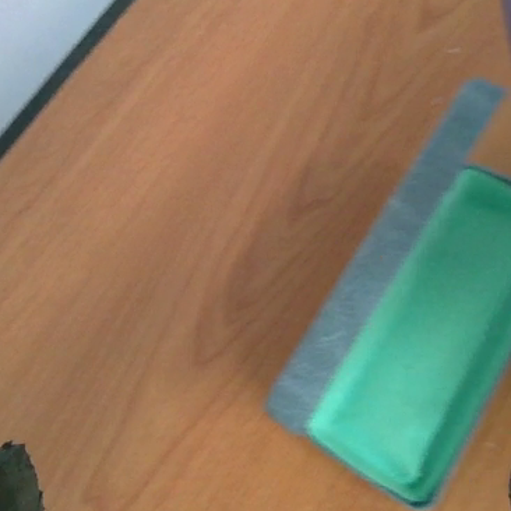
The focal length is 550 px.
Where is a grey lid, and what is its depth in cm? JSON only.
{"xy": [380, 271], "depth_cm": 20.2}
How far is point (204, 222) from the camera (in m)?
0.317
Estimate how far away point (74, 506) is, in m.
0.277
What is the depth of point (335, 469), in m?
0.259
